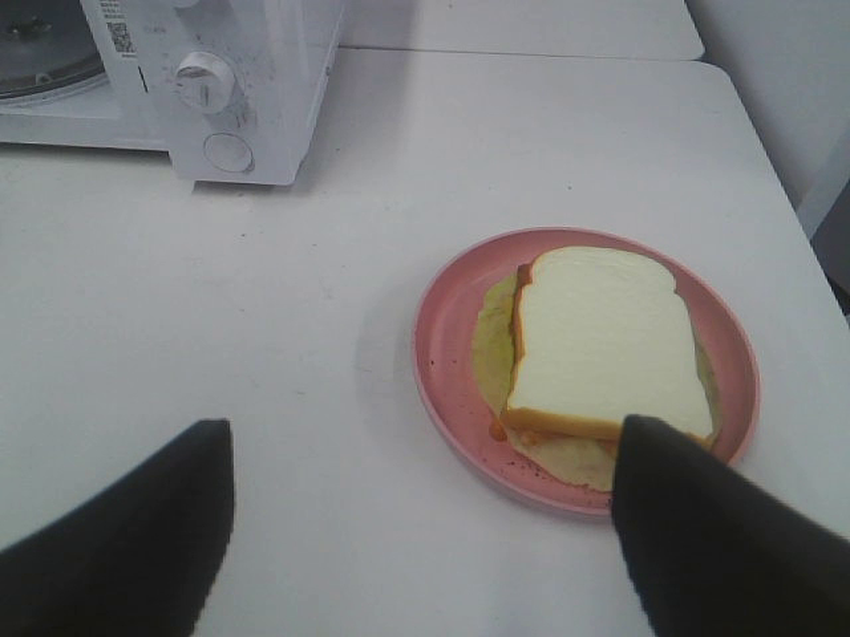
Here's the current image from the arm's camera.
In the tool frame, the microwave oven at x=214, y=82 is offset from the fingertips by 13.2 cm to the left, 4.4 cm up and 36.5 cm forward.
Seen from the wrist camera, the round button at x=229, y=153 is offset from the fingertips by 14.0 cm to the left.
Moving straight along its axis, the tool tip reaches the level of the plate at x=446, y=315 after 30.7 cm.
